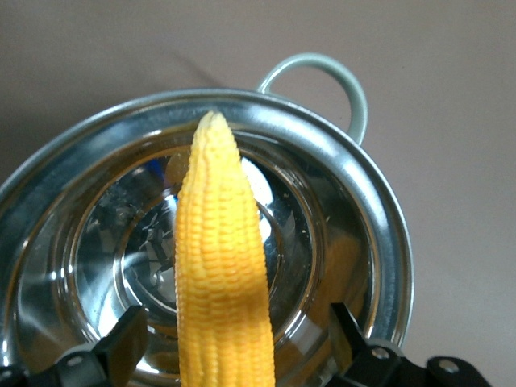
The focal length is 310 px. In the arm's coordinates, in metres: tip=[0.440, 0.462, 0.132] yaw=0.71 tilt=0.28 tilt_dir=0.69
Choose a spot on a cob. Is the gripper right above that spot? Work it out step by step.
Cob: pixel (239, 323)
Where the gripper would land: (239, 308)
Gap right in the picture ≈ -0.004 m
Gap up in the picture ≈ 0.000 m
Picture right, in the arm's axes = (cos(yaw), sin(yaw)) = (cos(0.71), sin(0.71)) = (0.758, 0.652)
Picture up, in the arm's axes = (-sin(yaw), cos(yaw)) = (-0.652, 0.758)
Move = gap right · picture right + gap up · picture up = -0.004 · (0.758, 0.652) + 0.000 · (-0.652, 0.758) = (-0.003, -0.003) m
Target = tip + move = (0.440, 0.462) + (-0.003, -0.003) = (0.437, 0.459) m
Distance to move = √((-0.003)² + (-0.003)²) = 0.004 m
Lined up (within 0.02 m)? 0.004 < 0.02, so yes
